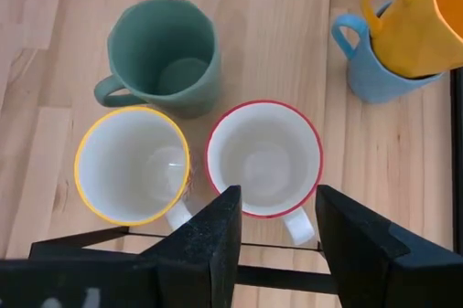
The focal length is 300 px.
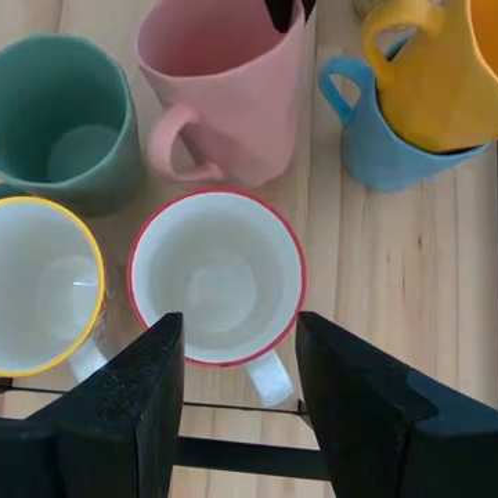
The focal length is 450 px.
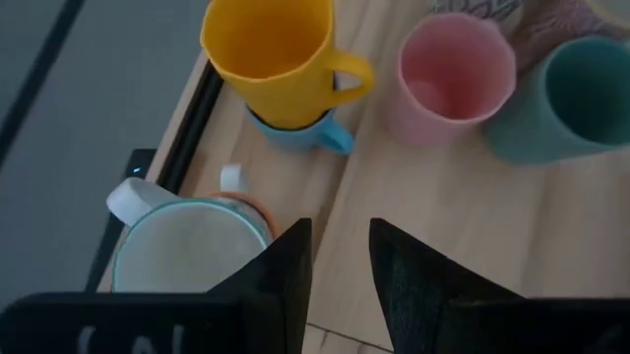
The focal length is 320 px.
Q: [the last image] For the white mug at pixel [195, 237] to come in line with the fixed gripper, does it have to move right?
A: yes
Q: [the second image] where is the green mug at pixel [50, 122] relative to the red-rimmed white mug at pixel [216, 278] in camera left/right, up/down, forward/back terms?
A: left 11.5 cm, then up 10.9 cm, then back 0.1 cm
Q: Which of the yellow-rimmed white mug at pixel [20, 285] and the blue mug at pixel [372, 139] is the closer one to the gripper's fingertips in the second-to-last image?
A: the yellow-rimmed white mug
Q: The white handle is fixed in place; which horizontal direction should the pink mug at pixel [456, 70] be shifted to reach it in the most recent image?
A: left
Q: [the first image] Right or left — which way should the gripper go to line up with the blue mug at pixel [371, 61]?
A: right
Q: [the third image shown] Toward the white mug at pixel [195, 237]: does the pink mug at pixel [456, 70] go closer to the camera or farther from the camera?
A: closer
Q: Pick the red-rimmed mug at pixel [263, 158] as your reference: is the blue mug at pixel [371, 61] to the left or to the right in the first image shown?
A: right
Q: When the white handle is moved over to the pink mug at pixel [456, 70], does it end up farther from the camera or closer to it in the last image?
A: farther
